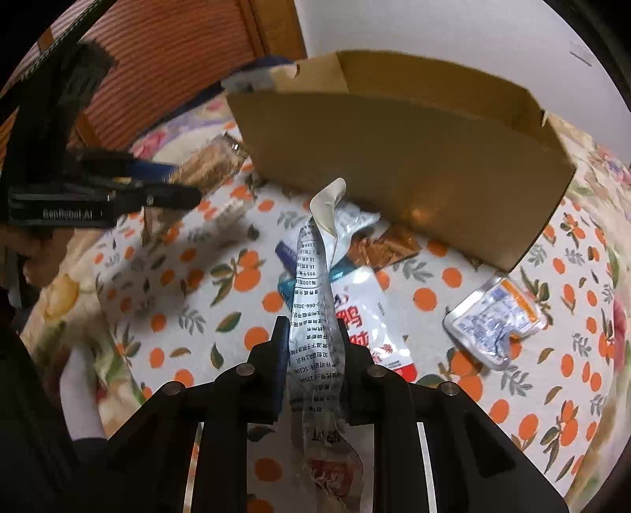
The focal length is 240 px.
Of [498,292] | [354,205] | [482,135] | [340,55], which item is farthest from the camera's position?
[340,55]

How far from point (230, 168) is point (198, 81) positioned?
754mm

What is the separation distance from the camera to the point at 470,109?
241 mm

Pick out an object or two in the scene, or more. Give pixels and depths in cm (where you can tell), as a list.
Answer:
- brown foil packet (387,247): 19.7 cm
- small silver sachet (497,316): 14.0 cm
- silver foil snack pouch (316,300): 11.5 cm
- blue-white packet (292,253)
- orange-print tablecloth (245,276): 21.9 cm
- white-and-red pouch (367,312): 16.6 cm

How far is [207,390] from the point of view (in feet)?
0.234

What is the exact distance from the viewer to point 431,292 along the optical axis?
6.98 inches

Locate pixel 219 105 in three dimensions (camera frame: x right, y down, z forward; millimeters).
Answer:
(-225, -393, 488)

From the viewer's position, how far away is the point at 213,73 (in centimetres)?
60.6

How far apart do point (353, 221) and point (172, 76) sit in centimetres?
78.1

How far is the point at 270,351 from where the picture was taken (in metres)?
0.090

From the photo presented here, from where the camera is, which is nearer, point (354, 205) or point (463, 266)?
point (463, 266)

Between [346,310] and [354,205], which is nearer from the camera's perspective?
[346,310]

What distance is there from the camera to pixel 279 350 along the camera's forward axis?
9.1 cm

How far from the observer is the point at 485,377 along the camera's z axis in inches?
5.08

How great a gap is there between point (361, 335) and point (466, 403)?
0.340ft

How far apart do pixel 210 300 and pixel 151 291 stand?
8.7 centimetres

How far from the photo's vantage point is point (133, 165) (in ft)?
0.501

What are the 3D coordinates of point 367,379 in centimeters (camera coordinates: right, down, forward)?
(2.0, 4.0, 7.4)
